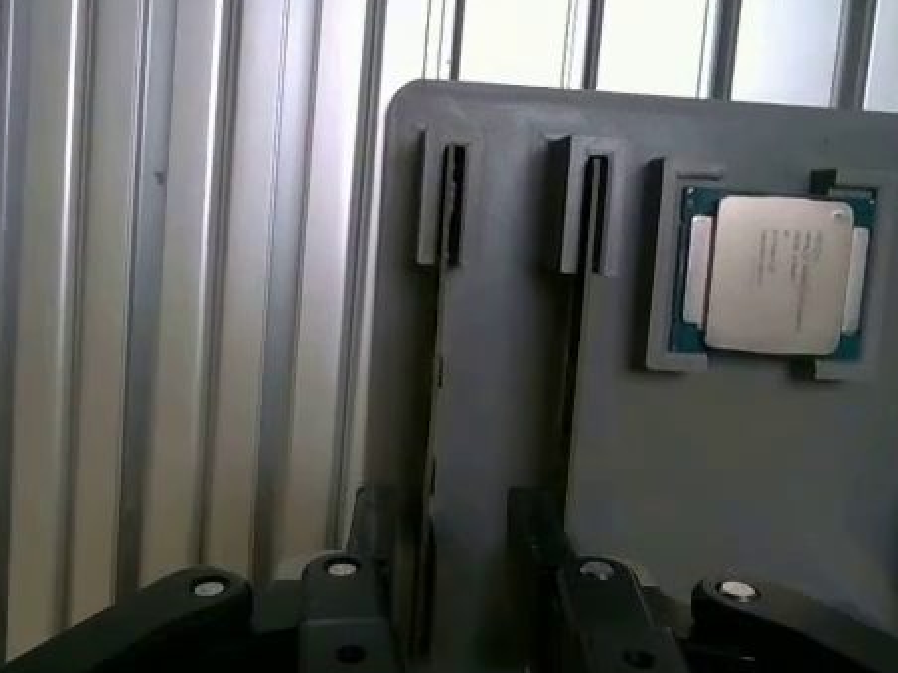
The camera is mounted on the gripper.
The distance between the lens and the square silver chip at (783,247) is 8.1 in.
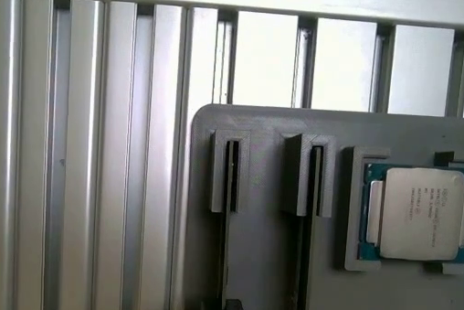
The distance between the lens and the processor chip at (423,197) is 6.4 in.
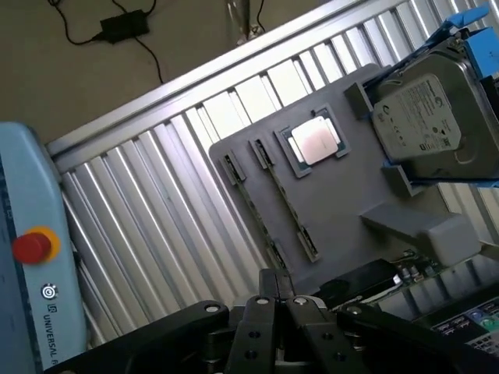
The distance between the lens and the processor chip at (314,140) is 12.7 in.
